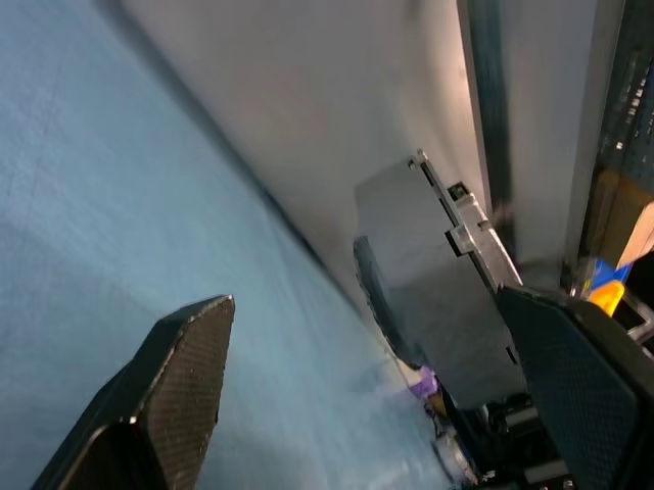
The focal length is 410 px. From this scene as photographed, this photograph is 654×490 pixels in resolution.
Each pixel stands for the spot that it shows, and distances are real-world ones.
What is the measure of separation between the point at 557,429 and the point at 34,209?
0.664ft

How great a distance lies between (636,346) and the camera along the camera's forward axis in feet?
0.220

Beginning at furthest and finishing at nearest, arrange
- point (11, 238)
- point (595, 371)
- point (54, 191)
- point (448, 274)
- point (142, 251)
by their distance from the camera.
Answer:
point (142, 251), point (54, 191), point (11, 238), point (448, 274), point (595, 371)

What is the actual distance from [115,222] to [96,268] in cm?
4.2

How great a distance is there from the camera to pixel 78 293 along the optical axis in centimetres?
17.2

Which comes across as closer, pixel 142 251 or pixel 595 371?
pixel 595 371

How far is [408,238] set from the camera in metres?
0.119

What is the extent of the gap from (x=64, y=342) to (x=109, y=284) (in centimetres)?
4.6

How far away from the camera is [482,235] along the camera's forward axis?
4.64 inches

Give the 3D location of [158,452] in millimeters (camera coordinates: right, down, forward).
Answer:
(-27, 32, 63)

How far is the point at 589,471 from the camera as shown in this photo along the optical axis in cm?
7.0

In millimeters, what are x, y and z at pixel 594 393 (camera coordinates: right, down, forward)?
(44, 23, 67)

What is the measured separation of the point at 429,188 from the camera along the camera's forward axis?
0.399ft

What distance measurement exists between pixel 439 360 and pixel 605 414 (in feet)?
0.179

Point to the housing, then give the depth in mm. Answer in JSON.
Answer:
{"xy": [430, 275], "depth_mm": 113}

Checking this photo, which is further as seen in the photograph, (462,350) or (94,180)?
(94,180)

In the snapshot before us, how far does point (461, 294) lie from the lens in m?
0.111

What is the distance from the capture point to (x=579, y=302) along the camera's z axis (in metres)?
0.077
